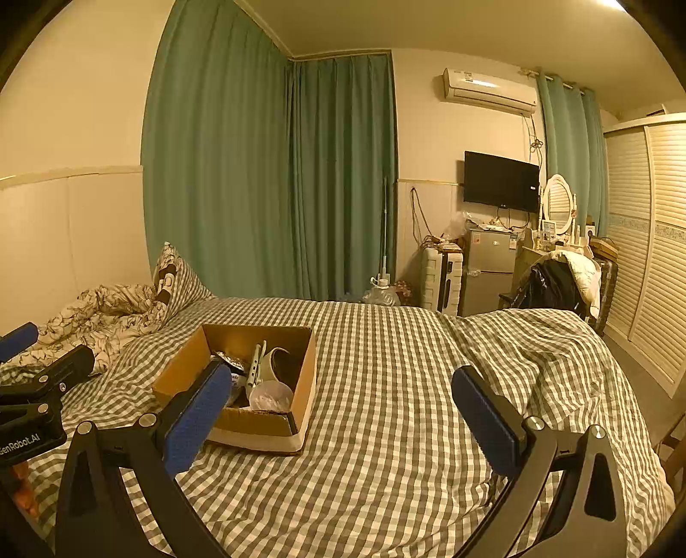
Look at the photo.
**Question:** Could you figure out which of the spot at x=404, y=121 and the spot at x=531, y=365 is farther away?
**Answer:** spot at x=404, y=121

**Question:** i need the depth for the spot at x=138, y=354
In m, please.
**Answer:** 0.42

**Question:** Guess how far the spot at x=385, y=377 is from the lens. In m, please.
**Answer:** 0.46

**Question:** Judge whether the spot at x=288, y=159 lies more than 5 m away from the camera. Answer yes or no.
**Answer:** no

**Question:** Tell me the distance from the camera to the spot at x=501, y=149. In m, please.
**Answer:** 1.74

